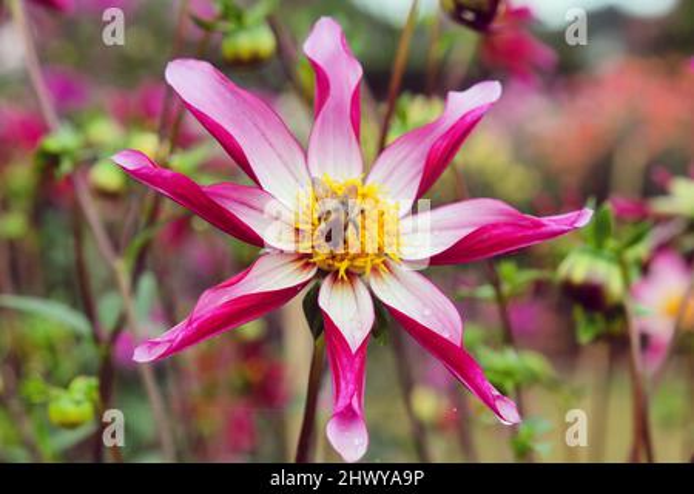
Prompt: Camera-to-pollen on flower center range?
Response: 0.344 m

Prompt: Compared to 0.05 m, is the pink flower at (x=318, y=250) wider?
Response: Yep

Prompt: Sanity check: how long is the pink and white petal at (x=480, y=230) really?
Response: 0.044 m

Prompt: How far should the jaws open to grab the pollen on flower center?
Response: 0.027 m

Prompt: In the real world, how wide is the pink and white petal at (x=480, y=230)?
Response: 0.014 m

